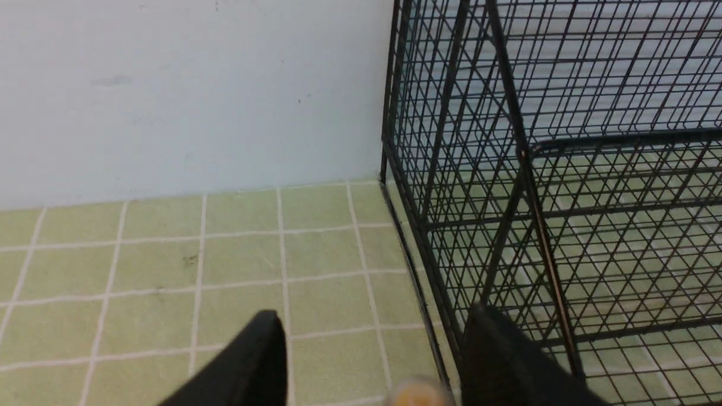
distance from camera to the spot at pixel (140, 148) (centimeters)? Answer in JSON.
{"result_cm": 32.4}
Given the spot at pixel (64, 333) and the spot at pixel (42, 205), return the one farther from the camera. Answer in JSON.
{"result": "spot at pixel (42, 205)"}
How much distance separates the camera from the spot at pixel (27, 375) (centimeters)? Answer in JSON.
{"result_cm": 25.9}
Give me the direct distance from the spot at pixel (202, 257) to the spot at pixel (140, 148). Use centimeters. Answer in JSON.
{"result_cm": 7.5}
Find the depth of the spot at pixel (114, 298). Use centimeters. Answer in JSON.
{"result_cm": 29.6}
Determine whether the spot at pixel (202, 257) is located at a distance greater than 70 centimetres from the camera. Answer in JSON.
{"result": false}
